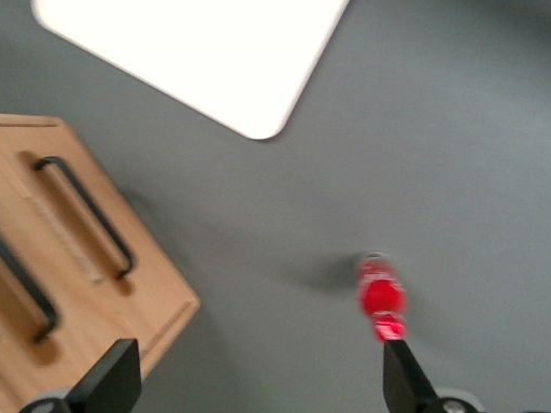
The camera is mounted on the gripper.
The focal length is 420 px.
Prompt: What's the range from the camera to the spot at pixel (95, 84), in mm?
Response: 593 mm

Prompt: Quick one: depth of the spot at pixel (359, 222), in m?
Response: 0.588 m

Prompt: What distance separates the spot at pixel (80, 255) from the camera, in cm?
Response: 46.8 cm

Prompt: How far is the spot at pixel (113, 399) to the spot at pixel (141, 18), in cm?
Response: 56.1 cm

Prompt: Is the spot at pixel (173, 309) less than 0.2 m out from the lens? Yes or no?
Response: No

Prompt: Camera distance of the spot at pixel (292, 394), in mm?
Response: 654 mm

